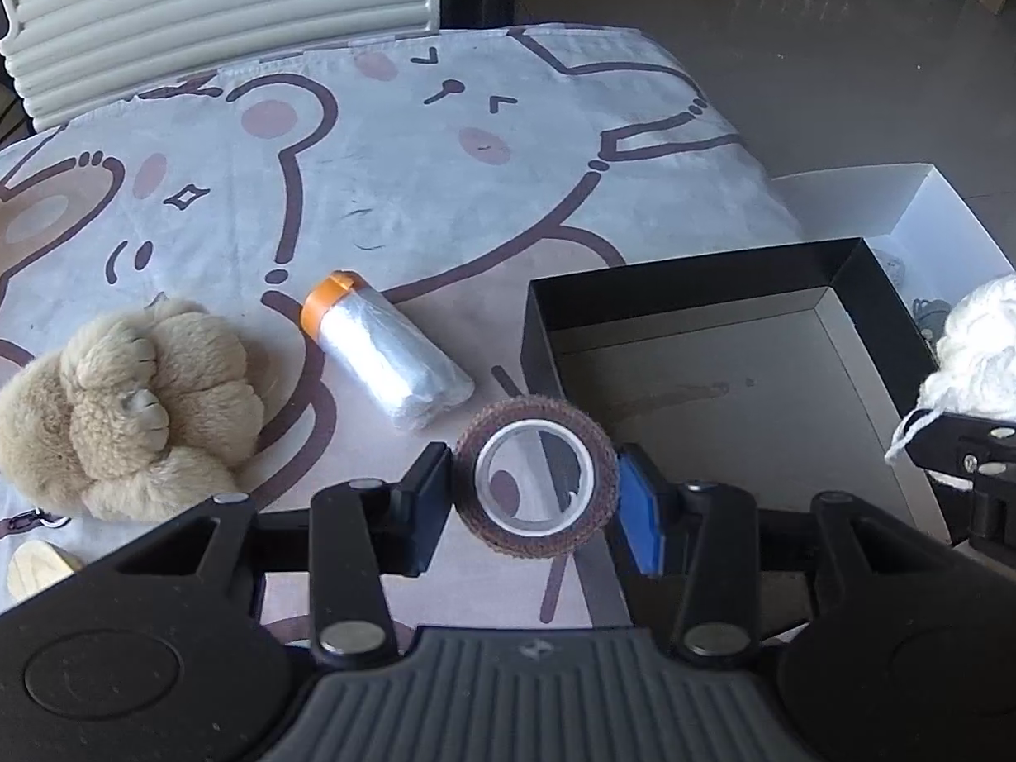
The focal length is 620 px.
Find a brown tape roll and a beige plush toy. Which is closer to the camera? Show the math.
Brown tape roll: pixel (492, 519), depth ~ 13.5 cm
Beige plush toy: pixel (134, 421), depth ~ 23.0 cm
Compare the depths: 13.5 < 23.0
Answer: brown tape roll
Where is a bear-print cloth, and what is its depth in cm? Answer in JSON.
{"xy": [455, 168], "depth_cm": 41.8}
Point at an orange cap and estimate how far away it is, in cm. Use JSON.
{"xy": [340, 283], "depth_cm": 30.3}
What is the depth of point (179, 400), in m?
0.255
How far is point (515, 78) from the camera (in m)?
0.485
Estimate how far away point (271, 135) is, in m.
0.430
